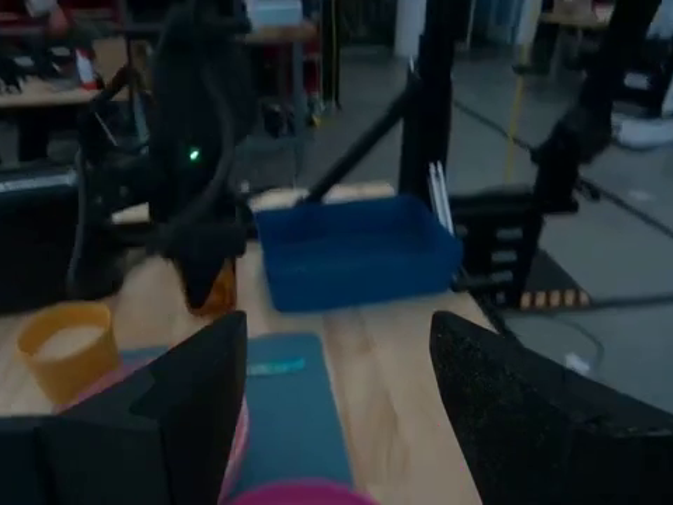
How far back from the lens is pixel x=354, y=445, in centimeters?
41.2 cm.
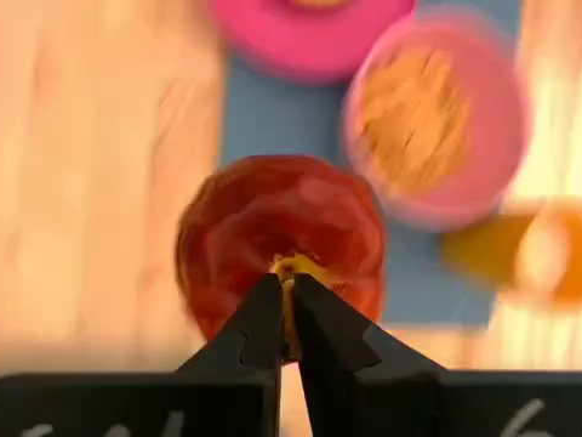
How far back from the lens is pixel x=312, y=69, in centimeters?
32.0 cm.
